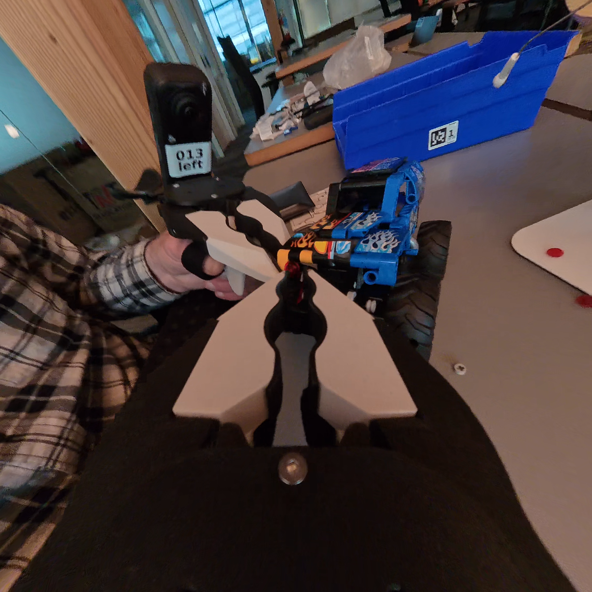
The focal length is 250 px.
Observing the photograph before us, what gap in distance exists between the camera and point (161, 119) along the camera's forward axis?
186 millimetres

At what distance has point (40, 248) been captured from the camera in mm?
294

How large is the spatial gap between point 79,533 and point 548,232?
1.176 feet

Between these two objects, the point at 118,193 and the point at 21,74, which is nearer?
the point at 118,193

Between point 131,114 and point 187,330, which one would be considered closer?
point 187,330

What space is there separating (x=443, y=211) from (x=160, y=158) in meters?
0.321

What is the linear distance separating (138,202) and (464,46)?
0.799 meters

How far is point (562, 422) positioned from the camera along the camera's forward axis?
15.0 centimetres

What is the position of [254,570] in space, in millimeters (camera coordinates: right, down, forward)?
(-6, 42, 38)

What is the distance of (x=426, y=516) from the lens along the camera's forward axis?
43 millimetres

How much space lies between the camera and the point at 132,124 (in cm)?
54.0

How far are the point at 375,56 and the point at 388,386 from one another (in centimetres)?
97.8

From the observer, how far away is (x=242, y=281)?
0.194m

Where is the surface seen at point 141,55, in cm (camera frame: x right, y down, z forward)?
(-34.0, -53.0, 54.9)

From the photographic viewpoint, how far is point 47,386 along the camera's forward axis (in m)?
0.220

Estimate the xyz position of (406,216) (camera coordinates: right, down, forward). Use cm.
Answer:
(7.1, -5.1, 15.9)

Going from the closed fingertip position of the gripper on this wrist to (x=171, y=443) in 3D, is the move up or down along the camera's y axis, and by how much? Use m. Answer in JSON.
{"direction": "down", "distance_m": 0.048}

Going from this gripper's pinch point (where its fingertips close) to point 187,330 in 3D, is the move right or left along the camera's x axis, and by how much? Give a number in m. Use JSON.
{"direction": "left", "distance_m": 0.125}

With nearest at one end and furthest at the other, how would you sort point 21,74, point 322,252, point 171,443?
point 171,443
point 322,252
point 21,74

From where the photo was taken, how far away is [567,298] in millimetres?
198

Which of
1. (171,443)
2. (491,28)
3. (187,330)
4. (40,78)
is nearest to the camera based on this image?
(171,443)

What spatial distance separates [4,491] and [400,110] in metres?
0.571

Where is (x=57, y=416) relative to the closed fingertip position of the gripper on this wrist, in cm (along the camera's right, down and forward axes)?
(-20.4, 11.7, 5.9)

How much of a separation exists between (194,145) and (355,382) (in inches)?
9.26

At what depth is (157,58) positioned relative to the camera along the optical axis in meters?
3.445

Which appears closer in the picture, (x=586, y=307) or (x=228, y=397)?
(x=228, y=397)

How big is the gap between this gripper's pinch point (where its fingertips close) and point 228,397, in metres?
0.097
